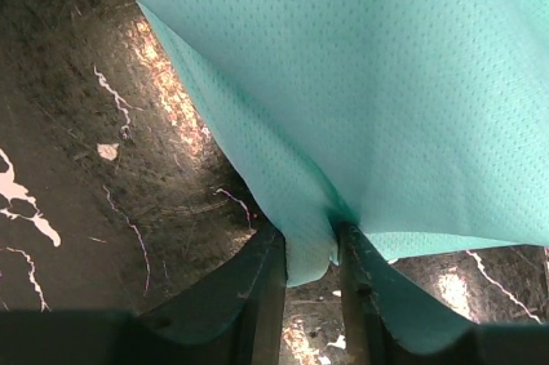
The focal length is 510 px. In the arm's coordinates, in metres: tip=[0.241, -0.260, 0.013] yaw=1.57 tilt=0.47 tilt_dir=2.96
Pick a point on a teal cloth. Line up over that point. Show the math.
Teal cloth: at (447, 54)
Going straight down, the gripper lands at: (311, 237)
Offset right in the picture ≈ 0.030 m
Offset up in the picture ≈ 0.056 m
Picture right, in the arm's axes = (cos(yaw), sin(yaw)) = (cos(1.57), sin(1.57)) = (0.001, 1.000)
Picture up, in the arm's axes = (-sin(yaw), cos(yaw)) = (-1.000, 0.001)
Move = offset right * picture right + offset up * picture up = 0.030 * (0.001, 1.000) + 0.056 * (-1.000, 0.001) = (-0.056, 0.030) m
Goal = tip + move = (0.241, -0.260) + (-0.056, 0.030) = (0.185, -0.230) m
Length of the move = sqrt((-0.056)^2 + 0.030^2) = 0.064 m
Lined up before moving (within 0.02 m)? 0.064 >= 0.02, so no
